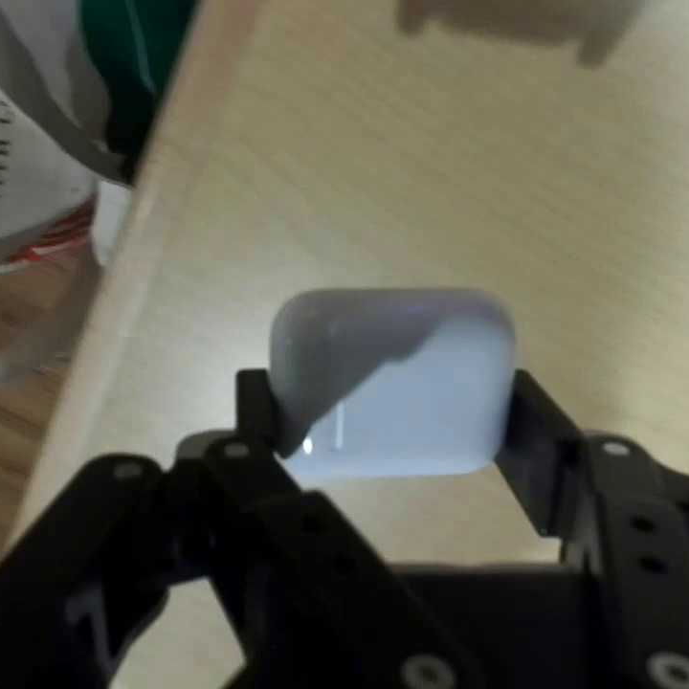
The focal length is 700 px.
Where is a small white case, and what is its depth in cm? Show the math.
Position in the image: (399, 384)
Edges: (270, 387), (513, 383)
Size in the image = sqrt((513 - 270)^2 + (387 - 383)^2) = 243 px
Physical size: about 5.3 cm
Distance = focal length * physical size / size in the image = 700 * 5.3 / 243 = 15.3 cm
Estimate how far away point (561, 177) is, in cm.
25.2
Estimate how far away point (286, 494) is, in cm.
10.6
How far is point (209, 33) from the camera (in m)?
0.255
